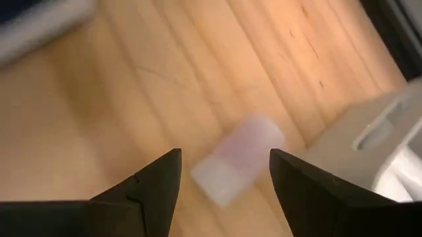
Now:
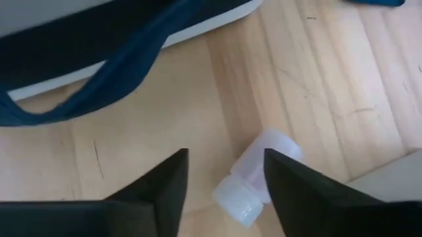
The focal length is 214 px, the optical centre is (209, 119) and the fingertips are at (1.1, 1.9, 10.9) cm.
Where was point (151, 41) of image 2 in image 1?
out of view
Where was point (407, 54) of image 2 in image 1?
[276, 21]
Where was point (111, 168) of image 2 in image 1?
out of view
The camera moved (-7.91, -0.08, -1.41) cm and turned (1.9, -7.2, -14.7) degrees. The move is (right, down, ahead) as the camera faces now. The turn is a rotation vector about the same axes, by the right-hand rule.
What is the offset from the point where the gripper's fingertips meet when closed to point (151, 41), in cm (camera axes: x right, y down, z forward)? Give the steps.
In image 1: out of view, so can't triangulate
Depth by eye ≈ 14.9 cm
Right of the camera = (x - centre x) * depth / focal length = (151 - 209) * 14.9 / 214 = -4.0 cm
Down from the camera = (y - centre y) * depth / focal length = (41 - 119) * 14.9 / 214 = -5.4 cm
From the fingertips = (right, down, depth) - fingertips = (-4.0, -5.4, 14.9) - (1.1, 1.9, 10.9) = (-5.1, -7.3, 4.0) cm
Is that point where the fingertips would close? no
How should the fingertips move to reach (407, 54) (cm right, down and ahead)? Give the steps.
In image 1: (276, 21)
Lens distortion: small
Corrected for the turn = (276, 21) rotated by (-1.9, 7.2, 14.7) degrees = (329, 49)
Parallax in x = 329 - 407 = -78 px
Pixels from centre = 329 - 209 = 120 px
Depth = (focal length * move right - pixels from centre * move ahead) / parallax = (214 * (-7.91) - 120 * (-1.41)) / (-78) = (-1692.74 - (-169.2)) / (-78) = -1523.54 / (-78) = 19.5 cm
Right of the camera ≈ 18.3 cm
Down from the camera ≈ -6.0 cm
From the fingertips = (right, down, depth) - fingertips = (18.3, -6.0, 19.5) - (1.1, 1.9, 10.9) = (17.2, -7.9, 8.6) cm
Is that point where the fingertips would close? no
